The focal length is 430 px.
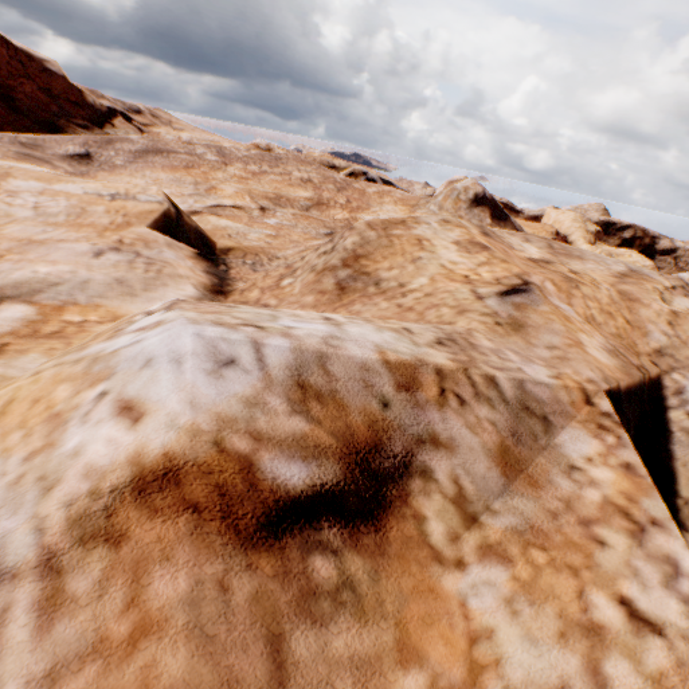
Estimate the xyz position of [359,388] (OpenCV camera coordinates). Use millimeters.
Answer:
(114, 359, 3405)

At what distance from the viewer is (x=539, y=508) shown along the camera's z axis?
327cm

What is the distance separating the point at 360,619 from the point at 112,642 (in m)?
1.30

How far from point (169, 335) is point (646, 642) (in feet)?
12.1

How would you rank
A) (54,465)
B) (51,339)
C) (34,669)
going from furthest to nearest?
1. (51,339)
2. (54,465)
3. (34,669)

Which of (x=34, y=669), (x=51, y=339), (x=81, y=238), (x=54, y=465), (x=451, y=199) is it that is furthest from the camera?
(x=451, y=199)

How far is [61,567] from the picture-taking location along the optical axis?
2.23 metres

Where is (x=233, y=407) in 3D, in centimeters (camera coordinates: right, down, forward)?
(-76, 44, 289)

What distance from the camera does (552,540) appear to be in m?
3.05

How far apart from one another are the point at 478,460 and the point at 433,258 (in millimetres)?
4153

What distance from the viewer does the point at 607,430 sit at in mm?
3929

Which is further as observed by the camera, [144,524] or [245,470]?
[245,470]

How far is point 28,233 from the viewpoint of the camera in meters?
6.93

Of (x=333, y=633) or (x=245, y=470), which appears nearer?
(x=333, y=633)

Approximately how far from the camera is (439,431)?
347 cm

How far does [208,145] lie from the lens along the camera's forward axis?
23.1 meters

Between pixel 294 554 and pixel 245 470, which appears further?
pixel 245 470

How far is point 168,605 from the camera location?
2.05m

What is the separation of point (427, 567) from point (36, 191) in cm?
1045

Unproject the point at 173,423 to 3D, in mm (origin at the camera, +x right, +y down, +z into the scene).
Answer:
(-1087, 508, 2680)

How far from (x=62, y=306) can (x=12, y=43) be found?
32786mm

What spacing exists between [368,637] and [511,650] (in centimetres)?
91

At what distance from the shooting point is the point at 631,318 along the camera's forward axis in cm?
668
